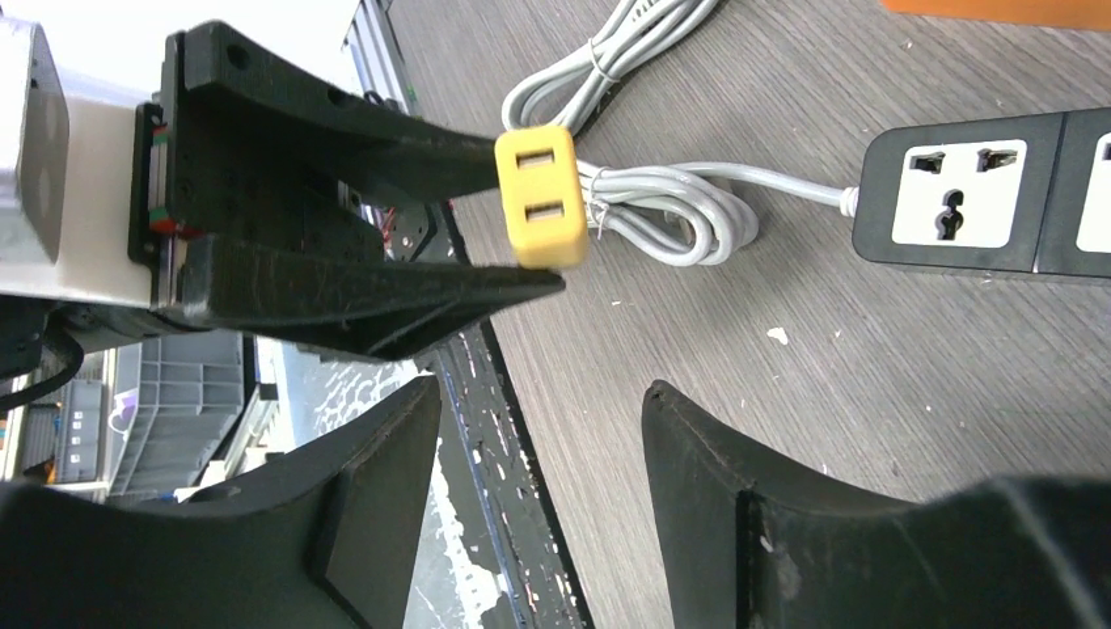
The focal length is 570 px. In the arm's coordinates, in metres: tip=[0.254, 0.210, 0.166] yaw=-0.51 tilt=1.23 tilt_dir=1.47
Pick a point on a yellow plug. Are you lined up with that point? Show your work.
Yellow plug: at (533, 151)
Going straight down, the gripper lands at: (800, 402)
Gap right in the picture ≈ -0.017 m
Gap up in the picture ≈ 0.077 m
Picture right, in the arm's axes = (cos(yaw), sin(yaw)) = (cos(-0.51), sin(-0.51)) = (0.873, -0.488)
Picture up, in the arm's axes = (-sin(yaw), cos(yaw)) = (0.488, 0.873)
Move = gap right × picture right + gap up × picture up = -0.017 × (0.873, -0.488) + 0.077 × (0.488, 0.873) = (0.023, 0.076) m
Goal = tip + move = (0.254, 0.210) + (0.023, 0.076) = (0.277, 0.286) m
Length of the move = √(0.023² + 0.076²) = 0.079 m
Lined up (within 0.02 m)? 0.079 ≥ 0.02, so no
